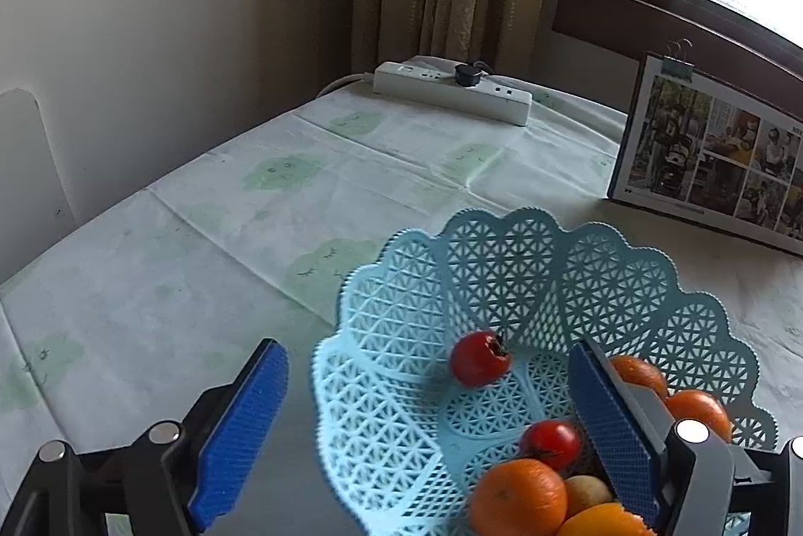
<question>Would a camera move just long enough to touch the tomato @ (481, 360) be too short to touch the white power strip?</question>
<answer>yes</answer>
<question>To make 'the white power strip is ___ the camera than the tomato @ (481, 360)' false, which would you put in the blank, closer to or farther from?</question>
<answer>closer to</answer>
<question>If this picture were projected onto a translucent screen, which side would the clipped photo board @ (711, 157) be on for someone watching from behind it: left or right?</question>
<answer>left</answer>
